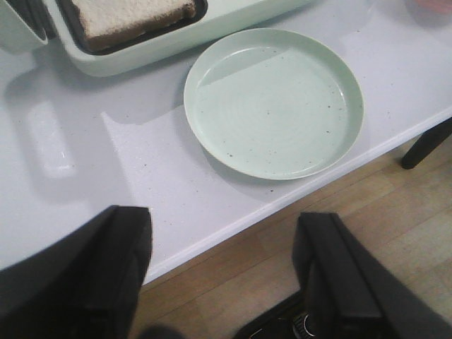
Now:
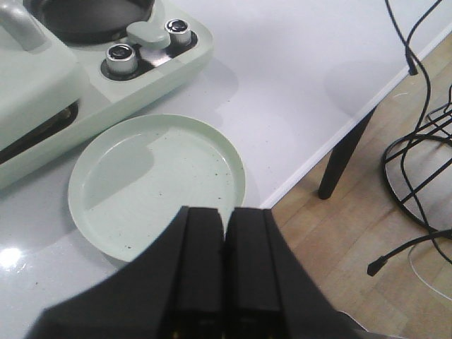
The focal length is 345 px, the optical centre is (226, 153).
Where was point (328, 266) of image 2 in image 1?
[390, 235]
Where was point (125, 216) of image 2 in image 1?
[231, 125]
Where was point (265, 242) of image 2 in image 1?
on the gripper
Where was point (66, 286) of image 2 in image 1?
[169, 174]
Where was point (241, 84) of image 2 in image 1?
[376, 15]
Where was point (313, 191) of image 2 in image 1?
[397, 157]
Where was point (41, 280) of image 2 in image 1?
[149, 163]
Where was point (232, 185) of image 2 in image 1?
[344, 121]
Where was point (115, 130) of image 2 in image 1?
[236, 38]
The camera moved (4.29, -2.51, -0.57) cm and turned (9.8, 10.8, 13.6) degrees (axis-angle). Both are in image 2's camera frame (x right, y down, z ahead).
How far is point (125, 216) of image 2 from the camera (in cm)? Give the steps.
Match in image 1: (231, 125)
Lens distortion: small
With the camera's turn undone = (231, 125) rotated by (-9.8, -10.8, -13.6) degrees = (166, 191)
Disparity in x = 166 - 125 = 41 px
Pixels from centre = 166 - 226 = -60 px
Depth = (focal length · move right - pixels from centre · move ahead) / disparity = (345 · 4.29 - (-60) · (-0.57)) / 41 = (1480.05 - 34.2) / 41 = 1445.85 / 41 = 35.3 cm
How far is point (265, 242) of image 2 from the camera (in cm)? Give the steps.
Match in image 1: it moves with the camera, so can't triangulate
Estimated depth ≈ 9.2 cm
